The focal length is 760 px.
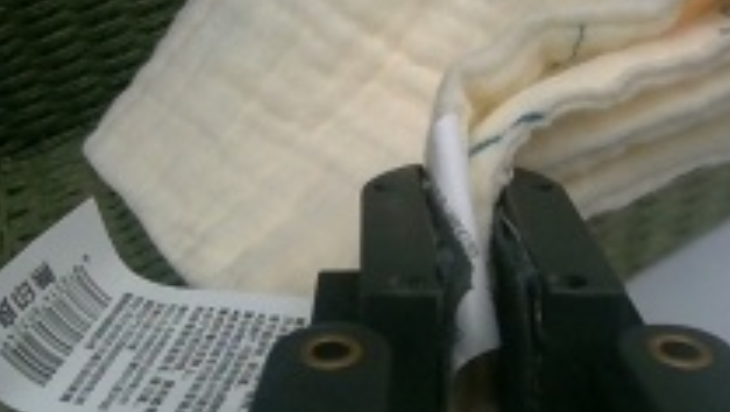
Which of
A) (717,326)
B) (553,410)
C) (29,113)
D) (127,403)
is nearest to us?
(553,410)

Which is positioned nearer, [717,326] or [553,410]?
[553,410]

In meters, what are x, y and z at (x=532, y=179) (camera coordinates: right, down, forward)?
(0.023, -0.004, 0.101)

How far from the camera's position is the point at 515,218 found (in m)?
0.090

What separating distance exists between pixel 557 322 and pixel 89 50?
0.391 meters

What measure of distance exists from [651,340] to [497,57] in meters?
0.055

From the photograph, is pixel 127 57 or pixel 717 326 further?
pixel 127 57

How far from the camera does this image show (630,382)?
0.066 meters

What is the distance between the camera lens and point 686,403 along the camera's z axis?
62 mm

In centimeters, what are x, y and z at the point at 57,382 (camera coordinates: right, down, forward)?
(-4.6, 2.7, 11.7)

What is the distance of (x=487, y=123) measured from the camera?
107 millimetres

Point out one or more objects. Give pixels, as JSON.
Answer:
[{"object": "white care label", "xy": [110, 333]}]

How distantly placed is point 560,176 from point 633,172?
1.4 cm

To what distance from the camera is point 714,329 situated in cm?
30.2

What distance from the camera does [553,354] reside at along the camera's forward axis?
0.075 m

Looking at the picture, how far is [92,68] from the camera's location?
1.384 ft

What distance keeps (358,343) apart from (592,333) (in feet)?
0.077

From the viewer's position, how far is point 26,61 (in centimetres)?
40.1
